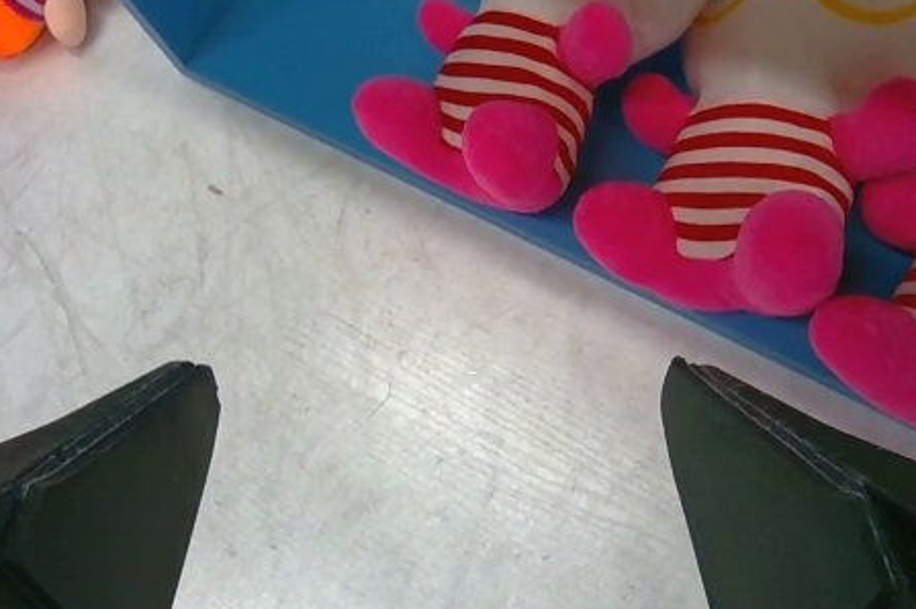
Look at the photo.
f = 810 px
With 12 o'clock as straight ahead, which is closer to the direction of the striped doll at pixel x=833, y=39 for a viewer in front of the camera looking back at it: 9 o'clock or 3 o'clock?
9 o'clock

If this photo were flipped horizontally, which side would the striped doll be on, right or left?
left

